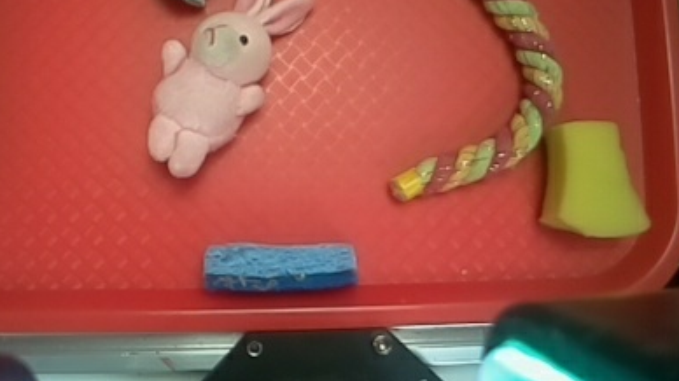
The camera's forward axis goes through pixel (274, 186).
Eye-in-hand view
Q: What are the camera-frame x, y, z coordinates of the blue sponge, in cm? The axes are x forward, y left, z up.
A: [26.0, -0.3, -3.7]
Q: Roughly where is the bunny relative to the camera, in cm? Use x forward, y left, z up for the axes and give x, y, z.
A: [25.4, 2.7, 4.6]
